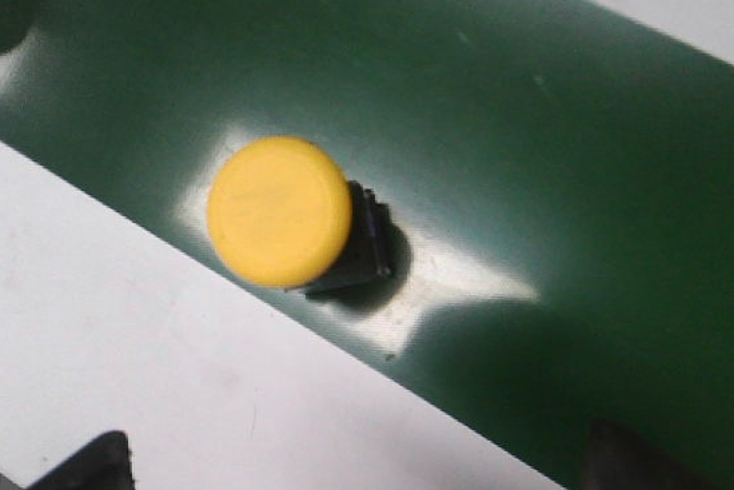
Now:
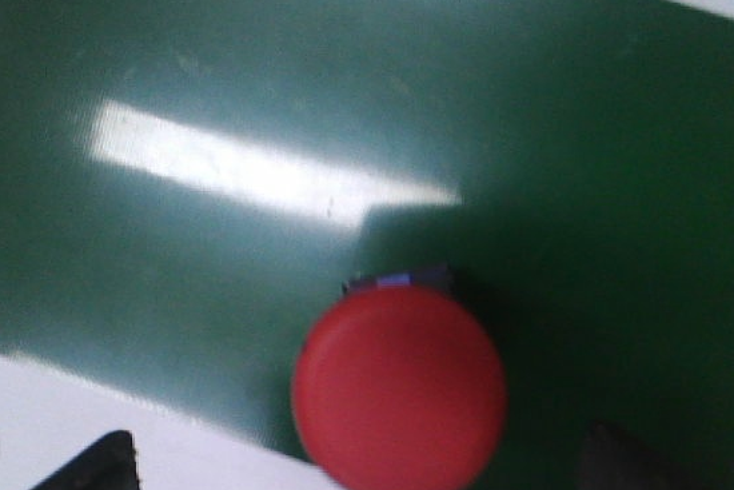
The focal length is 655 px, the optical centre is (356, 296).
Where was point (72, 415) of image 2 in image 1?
[328, 414]
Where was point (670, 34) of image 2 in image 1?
out of view
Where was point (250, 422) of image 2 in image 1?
[564, 461]
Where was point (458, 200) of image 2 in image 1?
out of view
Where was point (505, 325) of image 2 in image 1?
out of view
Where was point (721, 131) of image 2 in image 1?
out of view
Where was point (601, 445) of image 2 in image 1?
on the gripper
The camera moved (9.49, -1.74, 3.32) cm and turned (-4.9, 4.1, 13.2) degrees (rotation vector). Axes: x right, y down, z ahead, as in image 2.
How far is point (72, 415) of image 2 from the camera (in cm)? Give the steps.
Same point in image 1: (328, 414)
Lens distortion: small
Corrected for the turn = (328, 414) rotated by (4.9, -4.1, -13.2) degrees = (303, 366)
Shift in x = 303 - 72 = 231 px
Pixels from centre = 303 - 356 = -53 px
Depth = (focal length * move right - pixels from centre * move ahead) / shift = (655 * 9.49 - (-53) * 3.32) / 231 = (6215.95 - (-175.96)) / 231 = 6391.91 / 231 = 27.7 cm
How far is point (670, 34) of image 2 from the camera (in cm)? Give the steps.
Same point in image 1: out of view, so can't triangulate
Estimated depth ~ 17.6 cm
